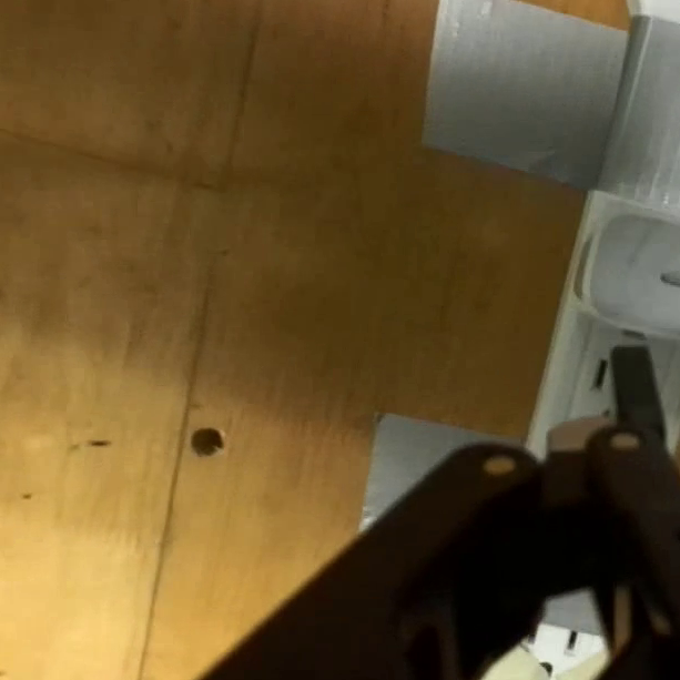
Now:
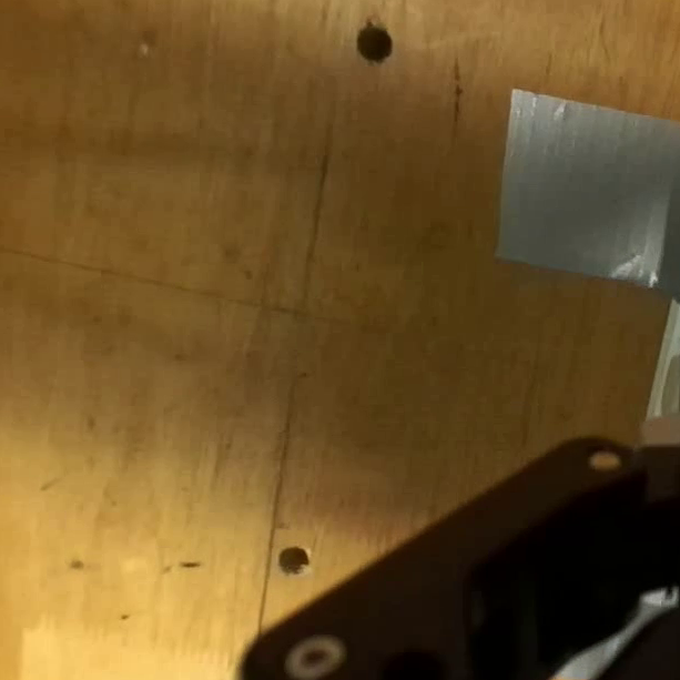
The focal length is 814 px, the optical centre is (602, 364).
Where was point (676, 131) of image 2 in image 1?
[596, 33]
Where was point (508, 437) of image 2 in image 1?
[426, 324]
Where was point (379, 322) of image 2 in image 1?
[302, 204]
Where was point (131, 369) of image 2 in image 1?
[43, 240]
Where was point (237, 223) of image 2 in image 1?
[161, 95]
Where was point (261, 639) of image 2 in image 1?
on the gripper
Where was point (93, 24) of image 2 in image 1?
out of view
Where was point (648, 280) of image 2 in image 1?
[564, 174]
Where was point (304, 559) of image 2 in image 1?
[218, 441]
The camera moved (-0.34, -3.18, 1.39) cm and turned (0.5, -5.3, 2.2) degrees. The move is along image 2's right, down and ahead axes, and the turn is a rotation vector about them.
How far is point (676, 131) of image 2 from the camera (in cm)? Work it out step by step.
Match in image 1: (596, 33)
Lens distortion: small
With the camera's turn undone = (596, 33) rotated by (-0.5, 5.3, -2.2) degrees = (659, 39)
Shift in y = 39 − 131 = -92 px
Pixels from centre = 39 − 364 = -325 px
Depth = (focal length × move down − pixels from centre × move ahead) ÷ shift = (814 × (-3.18) − (-325) × 1.39) ÷ (-92) = (-2588.52 − (-451.75)) ÷ (-92) = -2136.77 ÷ (-92) = 23.2 cm
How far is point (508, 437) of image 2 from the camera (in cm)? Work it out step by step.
Match in image 1: (426, 324)
Lens distortion: small
With the camera's turn undone = (426, 324) rotated by (-0.5, 5.3, -2.2) degrees = (502, 337)
Shift in y = 337 − 437 = -100 px
Pixels from centre = 337 − 364 = -27 px
Depth = (focal length × move down − pixels from centre × move ahead) ÷ shift = (814 × (-3.18) − (-27) × 1.39) ÷ (-100) = (-2588.52 − (-37.53)) ÷ (-100) = -2550.99 ÷ (-100) = 25.5 cm
